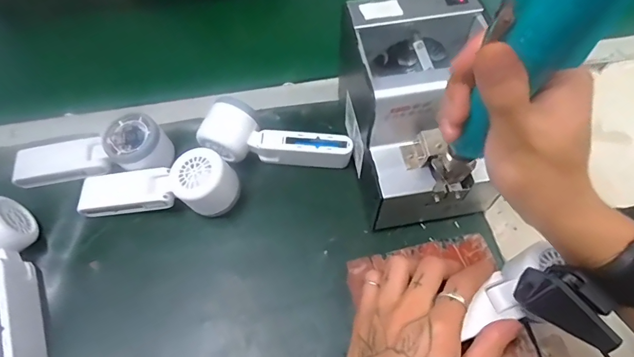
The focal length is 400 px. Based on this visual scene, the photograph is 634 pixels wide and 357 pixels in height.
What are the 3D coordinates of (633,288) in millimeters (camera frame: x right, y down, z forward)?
(201, 70, 251)

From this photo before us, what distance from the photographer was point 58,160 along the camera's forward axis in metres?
0.422

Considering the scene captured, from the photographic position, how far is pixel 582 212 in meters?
0.245

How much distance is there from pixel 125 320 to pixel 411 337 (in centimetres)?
26.9

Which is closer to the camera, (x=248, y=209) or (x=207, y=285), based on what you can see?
(x=207, y=285)

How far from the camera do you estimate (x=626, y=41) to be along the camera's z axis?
0.522 m

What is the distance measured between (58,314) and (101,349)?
0.056 metres

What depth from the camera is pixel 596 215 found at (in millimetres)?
246

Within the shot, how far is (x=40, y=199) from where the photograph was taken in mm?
420

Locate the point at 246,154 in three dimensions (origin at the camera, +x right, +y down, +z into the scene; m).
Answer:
(-0.077, -0.026, 0.432)

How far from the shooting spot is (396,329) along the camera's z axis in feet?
0.916

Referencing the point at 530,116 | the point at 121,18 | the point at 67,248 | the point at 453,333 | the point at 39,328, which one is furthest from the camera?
the point at 121,18

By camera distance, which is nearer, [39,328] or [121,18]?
[39,328]

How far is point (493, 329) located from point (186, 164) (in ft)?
1.012

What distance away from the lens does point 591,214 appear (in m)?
0.246

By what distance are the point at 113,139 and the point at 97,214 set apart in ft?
0.269

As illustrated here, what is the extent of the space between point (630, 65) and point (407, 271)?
1.421ft

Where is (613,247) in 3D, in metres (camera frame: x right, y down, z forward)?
(0.185, 0.043, 0.247)

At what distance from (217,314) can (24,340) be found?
0.530ft

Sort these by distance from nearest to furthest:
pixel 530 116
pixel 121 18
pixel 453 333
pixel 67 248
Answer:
1. pixel 530 116
2. pixel 453 333
3. pixel 67 248
4. pixel 121 18

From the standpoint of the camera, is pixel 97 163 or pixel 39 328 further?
pixel 97 163

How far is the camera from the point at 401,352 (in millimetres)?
267

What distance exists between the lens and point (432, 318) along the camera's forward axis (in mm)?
271
